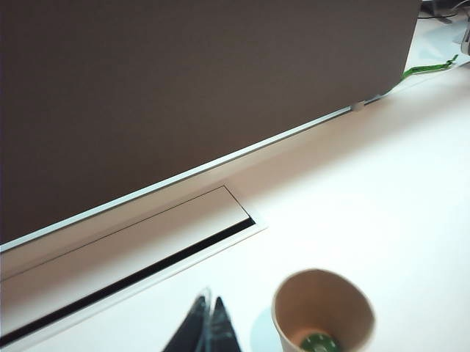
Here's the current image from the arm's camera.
**Lateral offset direction of the tan paper cup relative to the TCP: left or right?**
right

**How far forward, along the gripper's axis, is the tan paper cup from the tips of the jaws? Give it in centimeters. Digits only.**
13.9

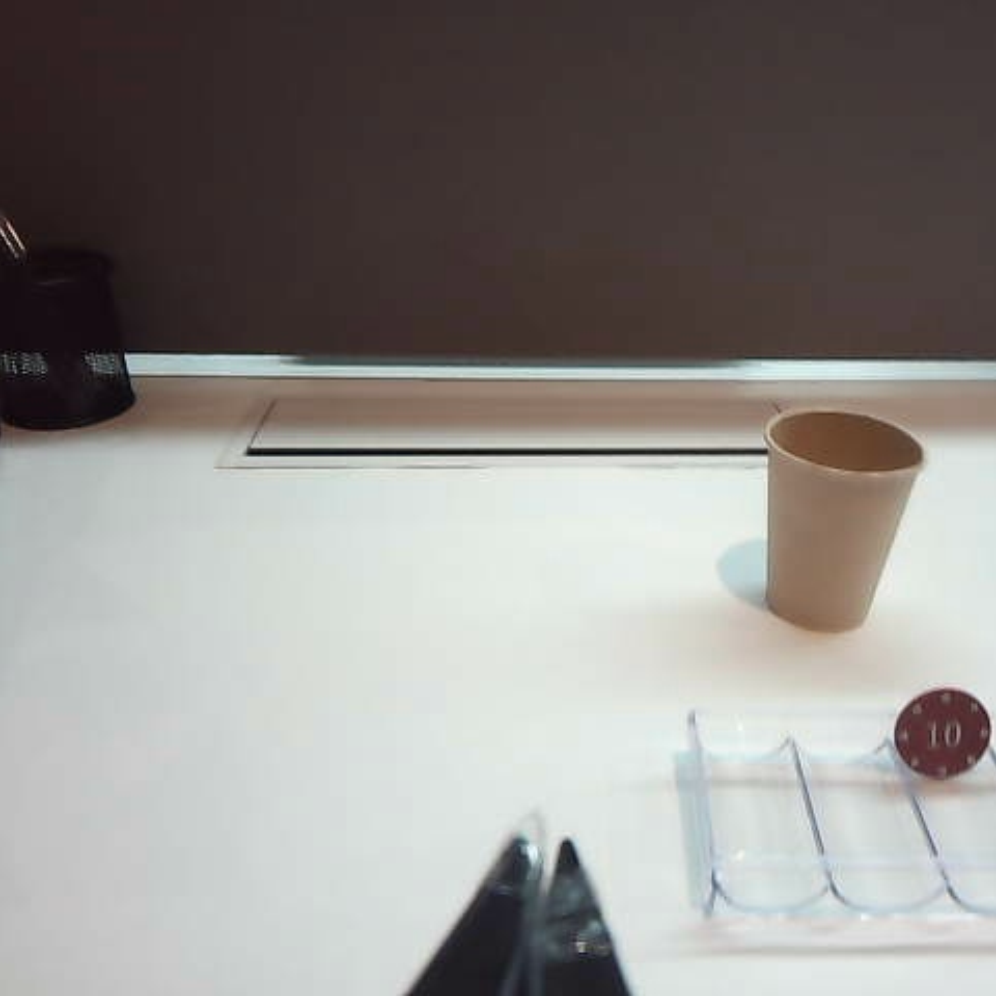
**Lateral offset direction of the red chip relative to the TCP: left or right?**
right

**How far forward, along the gripper's axis, is the tan paper cup from the tips of the jaws? Give it in centimeters. Digits only.**
30.8

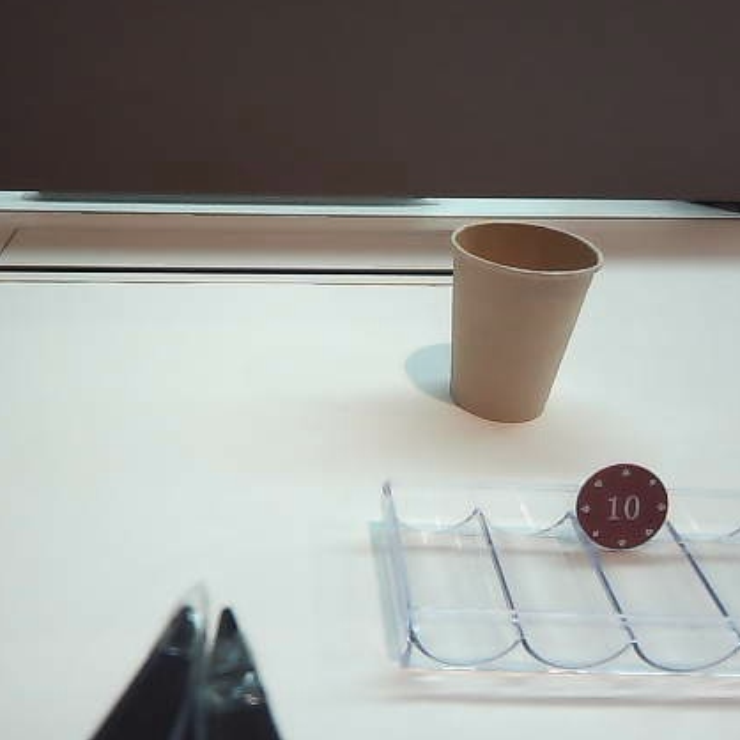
**Lateral offset direction of the red chip relative to the TCP: left or right?**
right

**How far forward, along the gripper's axis, is the tan paper cup from the tips of the jaws? Give it in centimeters. Digits only.**
29.1

